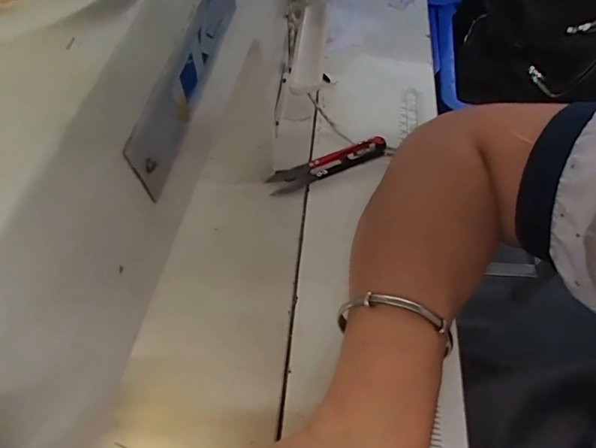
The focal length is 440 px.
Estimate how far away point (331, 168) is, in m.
0.364
